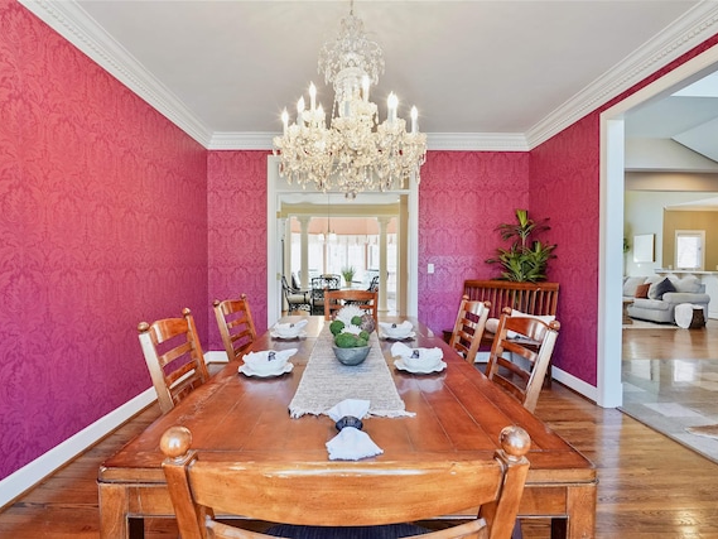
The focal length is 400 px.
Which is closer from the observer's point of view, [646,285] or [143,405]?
[143,405]

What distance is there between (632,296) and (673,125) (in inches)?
211

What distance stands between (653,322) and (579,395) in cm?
577

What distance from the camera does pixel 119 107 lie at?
9.27 ft

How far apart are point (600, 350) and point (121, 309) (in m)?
3.74

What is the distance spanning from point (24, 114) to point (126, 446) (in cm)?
199

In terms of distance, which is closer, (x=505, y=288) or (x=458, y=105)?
(x=458, y=105)

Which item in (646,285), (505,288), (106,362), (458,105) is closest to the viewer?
(106,362)

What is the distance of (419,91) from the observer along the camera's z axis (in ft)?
10.9

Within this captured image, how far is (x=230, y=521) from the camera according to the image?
1.03 m

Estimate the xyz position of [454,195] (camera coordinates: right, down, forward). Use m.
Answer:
(1.11, -0.86, 4.59)

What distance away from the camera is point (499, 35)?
2530 mm

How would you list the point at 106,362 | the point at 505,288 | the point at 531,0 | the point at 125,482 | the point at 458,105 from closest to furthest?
the point at 125,482 < the point at 531,0 < the point at 106,362 < the point at 458,105 < the point at 505,288

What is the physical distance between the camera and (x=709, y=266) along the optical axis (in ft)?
35.6

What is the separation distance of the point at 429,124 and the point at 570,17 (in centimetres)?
186

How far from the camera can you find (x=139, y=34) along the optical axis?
8.24 ft

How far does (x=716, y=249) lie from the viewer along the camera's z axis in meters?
10.9

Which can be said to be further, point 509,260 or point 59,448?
point 509,260

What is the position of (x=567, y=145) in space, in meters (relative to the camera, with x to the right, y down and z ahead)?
(2.01, -1.20, 3.85)

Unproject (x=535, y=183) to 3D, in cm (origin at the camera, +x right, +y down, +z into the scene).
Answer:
(198, -96, 447)

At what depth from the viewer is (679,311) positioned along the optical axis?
23.8ft

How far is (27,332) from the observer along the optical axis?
2009mm

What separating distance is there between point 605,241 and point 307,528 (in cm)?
322
